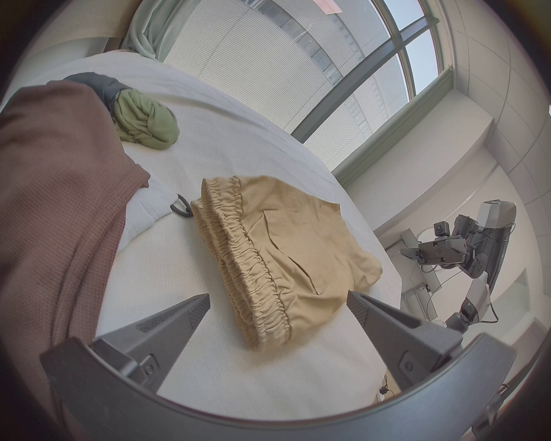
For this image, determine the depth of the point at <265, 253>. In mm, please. 130
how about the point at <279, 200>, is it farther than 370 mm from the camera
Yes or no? no
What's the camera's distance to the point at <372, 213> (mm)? 1792
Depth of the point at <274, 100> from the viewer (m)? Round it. 1.05
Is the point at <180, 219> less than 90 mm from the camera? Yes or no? no
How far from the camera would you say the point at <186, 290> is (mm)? 103
